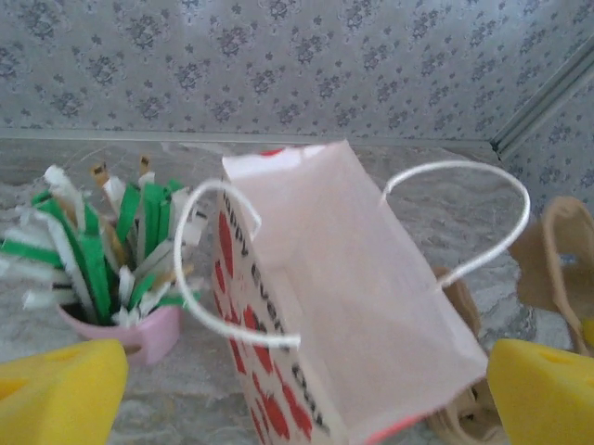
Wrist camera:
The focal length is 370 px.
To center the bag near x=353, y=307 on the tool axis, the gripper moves 4.9cm right and 16.8cm down.
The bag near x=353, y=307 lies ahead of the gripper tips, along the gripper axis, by 23.3cm.
